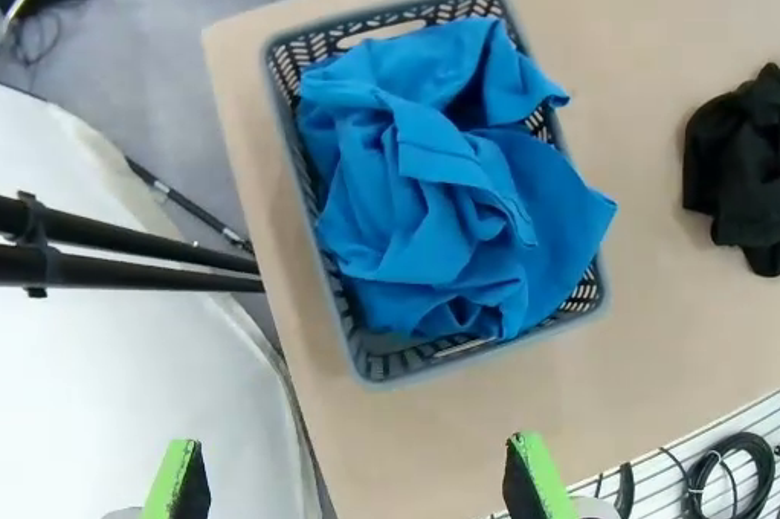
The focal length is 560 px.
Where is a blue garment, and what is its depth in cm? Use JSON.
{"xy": [451, 183], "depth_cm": 37.6}
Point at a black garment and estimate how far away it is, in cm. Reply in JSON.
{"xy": [759, 159], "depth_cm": 48.2}
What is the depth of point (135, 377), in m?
0.76
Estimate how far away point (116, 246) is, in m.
0.44
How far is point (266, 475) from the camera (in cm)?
106.4
